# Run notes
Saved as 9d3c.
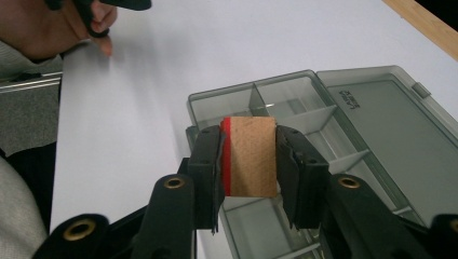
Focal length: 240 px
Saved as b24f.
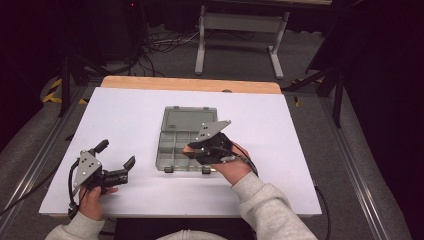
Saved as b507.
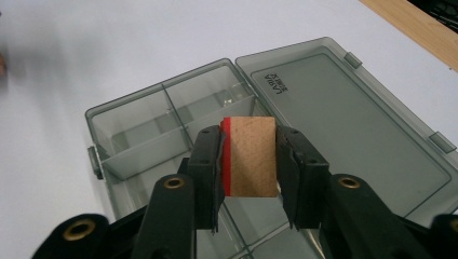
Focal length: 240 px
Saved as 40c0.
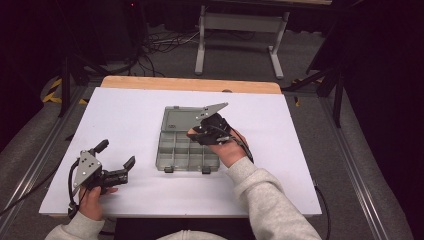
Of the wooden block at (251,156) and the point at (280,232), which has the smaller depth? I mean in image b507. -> the wooden block at (251,156)
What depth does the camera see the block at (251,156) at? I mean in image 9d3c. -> 3.5 inches
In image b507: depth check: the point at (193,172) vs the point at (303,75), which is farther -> the point at (303,75)
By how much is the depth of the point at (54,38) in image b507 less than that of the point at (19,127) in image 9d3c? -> 25.7 inches
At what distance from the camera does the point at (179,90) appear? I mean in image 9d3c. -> 10.6 inches
